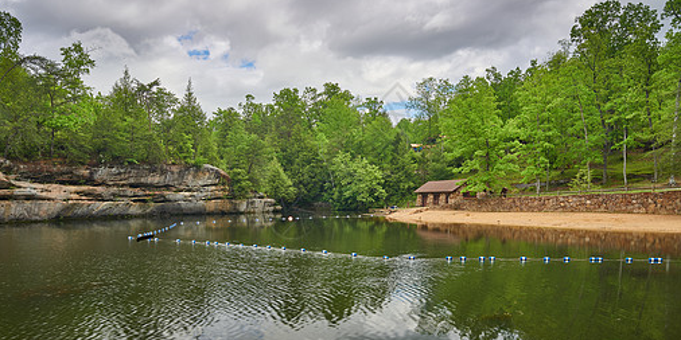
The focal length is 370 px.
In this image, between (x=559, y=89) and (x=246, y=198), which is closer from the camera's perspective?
(x=559, y=89)

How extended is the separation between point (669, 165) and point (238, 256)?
3644cm

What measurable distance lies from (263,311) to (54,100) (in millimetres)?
55508

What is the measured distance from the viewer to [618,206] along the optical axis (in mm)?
36652

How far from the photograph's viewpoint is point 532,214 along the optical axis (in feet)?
141

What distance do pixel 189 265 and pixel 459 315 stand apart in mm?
15942

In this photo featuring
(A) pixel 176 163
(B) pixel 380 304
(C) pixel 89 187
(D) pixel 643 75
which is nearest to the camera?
(B) pixel 380 304

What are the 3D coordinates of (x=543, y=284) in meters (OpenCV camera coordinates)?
(9.04, 5.10, 16.68)

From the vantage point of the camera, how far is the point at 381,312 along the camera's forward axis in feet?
44.7

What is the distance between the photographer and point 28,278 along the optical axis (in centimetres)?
1804

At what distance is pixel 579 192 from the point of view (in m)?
41.8

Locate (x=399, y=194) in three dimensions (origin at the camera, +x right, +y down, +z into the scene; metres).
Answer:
(10.85, 4.45, 69.12)

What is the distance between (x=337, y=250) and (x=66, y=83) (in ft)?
174

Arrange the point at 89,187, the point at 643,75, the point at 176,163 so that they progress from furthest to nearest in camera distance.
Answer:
1. the point at 176,163
2. the point at 89,187
3. the point at 643,75

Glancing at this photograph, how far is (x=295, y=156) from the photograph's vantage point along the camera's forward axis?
77.6 metres

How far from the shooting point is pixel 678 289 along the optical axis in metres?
15.1

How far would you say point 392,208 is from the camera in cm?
6458

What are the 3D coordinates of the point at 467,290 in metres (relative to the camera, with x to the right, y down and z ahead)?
(5.43, 5.15, 16.00)

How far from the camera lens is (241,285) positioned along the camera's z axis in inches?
693

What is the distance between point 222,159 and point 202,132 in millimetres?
9609

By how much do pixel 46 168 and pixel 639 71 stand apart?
248 ft

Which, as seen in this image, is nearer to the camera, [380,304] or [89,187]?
[380,304]

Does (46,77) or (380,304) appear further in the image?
(46,77)
